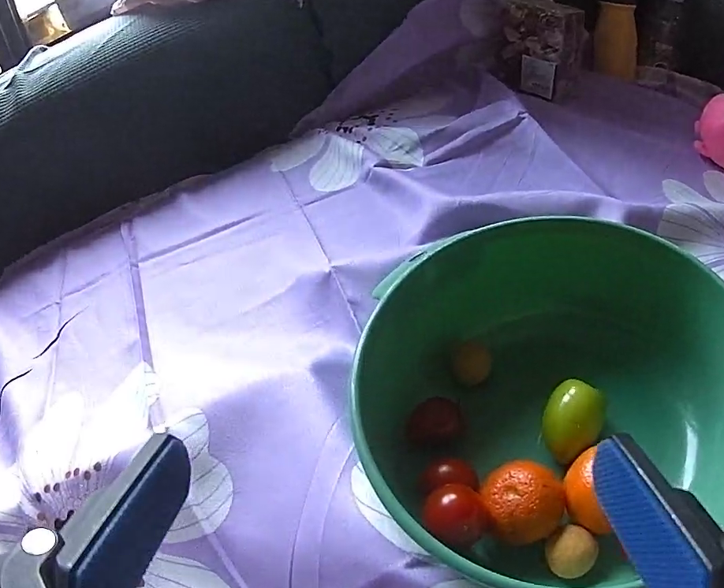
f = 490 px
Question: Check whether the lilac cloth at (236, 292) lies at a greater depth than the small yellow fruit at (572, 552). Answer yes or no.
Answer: yes

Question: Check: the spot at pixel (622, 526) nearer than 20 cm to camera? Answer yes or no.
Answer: yes

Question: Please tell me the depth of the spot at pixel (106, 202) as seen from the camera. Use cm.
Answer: About 51.6 cm.

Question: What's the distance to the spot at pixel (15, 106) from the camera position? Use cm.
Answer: Maybe 44.6 cm.

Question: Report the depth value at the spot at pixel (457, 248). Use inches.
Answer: Approximately 10.2 in.

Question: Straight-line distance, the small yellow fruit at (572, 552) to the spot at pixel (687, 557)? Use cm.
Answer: About 15.0 cm, straight-line.

